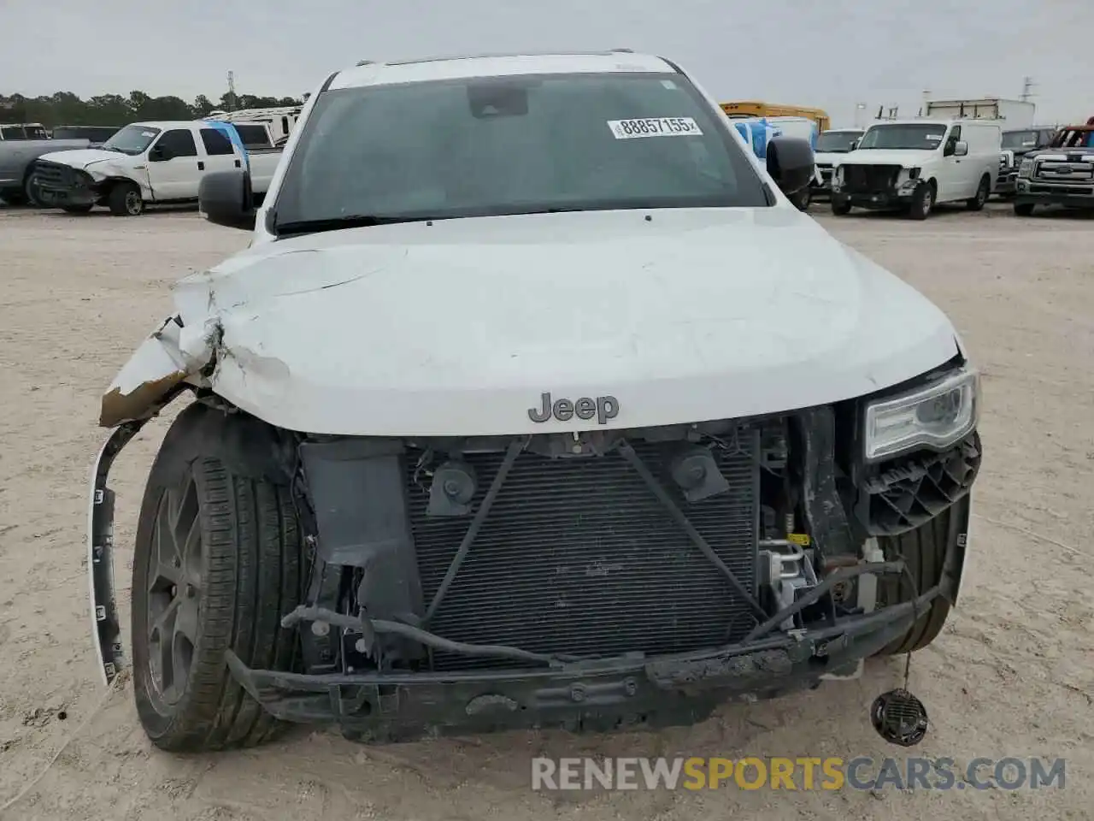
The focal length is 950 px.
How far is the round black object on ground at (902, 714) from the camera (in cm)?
267.2
